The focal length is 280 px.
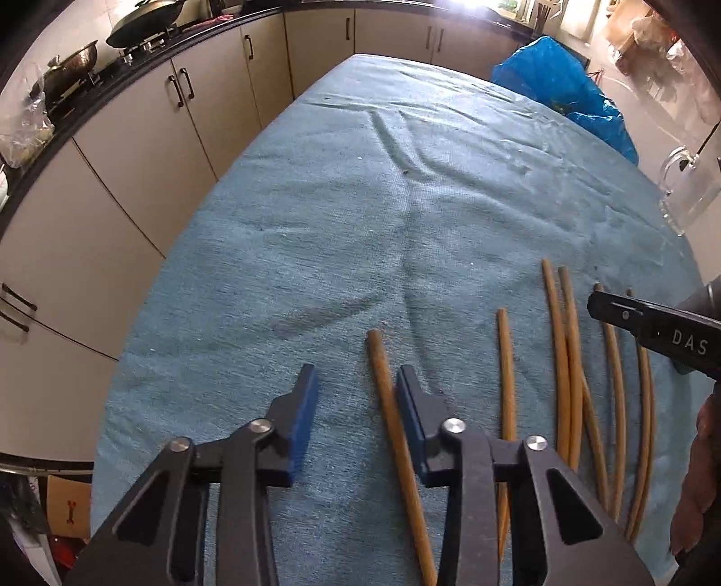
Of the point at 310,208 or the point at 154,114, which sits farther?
the point at 154,114

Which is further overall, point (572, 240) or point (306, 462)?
point (572, 240)

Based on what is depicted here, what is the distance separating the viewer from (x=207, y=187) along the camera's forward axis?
90.3 cm

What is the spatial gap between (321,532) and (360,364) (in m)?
0.087

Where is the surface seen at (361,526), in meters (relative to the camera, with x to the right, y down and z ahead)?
(0.002, 0.104, 0.097)

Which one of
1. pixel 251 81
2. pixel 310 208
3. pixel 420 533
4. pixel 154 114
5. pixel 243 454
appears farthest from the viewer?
pixel 251 81

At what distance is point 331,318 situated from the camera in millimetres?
139

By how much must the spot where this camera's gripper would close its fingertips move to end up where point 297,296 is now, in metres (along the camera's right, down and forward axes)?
(-0.031, -0.037, 0.013)

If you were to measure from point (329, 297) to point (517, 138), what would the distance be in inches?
10.85

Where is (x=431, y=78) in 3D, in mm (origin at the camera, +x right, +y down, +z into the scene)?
(104, -311, 284)

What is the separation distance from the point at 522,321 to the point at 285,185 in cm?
17.8

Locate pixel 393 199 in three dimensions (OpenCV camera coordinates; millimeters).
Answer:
(23, -68, 175)

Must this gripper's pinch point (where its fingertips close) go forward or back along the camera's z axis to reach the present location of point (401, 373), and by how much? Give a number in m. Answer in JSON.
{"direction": "back", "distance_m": 0.021}

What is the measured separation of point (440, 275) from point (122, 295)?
90.1cm

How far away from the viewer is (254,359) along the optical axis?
128 mm

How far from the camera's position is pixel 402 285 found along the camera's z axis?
0.488ft

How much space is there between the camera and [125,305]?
64.1 cm

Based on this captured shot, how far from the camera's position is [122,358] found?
0.120m

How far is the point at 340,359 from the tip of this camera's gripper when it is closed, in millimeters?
11

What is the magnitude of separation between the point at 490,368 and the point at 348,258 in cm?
9.8

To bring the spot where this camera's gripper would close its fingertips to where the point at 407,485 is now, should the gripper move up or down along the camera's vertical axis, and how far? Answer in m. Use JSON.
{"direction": "down", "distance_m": 0.049}

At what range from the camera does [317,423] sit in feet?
0.387

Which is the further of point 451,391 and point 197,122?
point 197,122

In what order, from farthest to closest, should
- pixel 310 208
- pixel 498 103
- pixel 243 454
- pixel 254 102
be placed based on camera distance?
pixel 254 102
pixel 498 103
pixel 310 208
pixel 243 454

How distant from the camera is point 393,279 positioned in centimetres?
15.0

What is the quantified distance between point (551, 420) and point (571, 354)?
1.63 inches

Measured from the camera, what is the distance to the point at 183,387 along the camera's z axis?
11.8cm
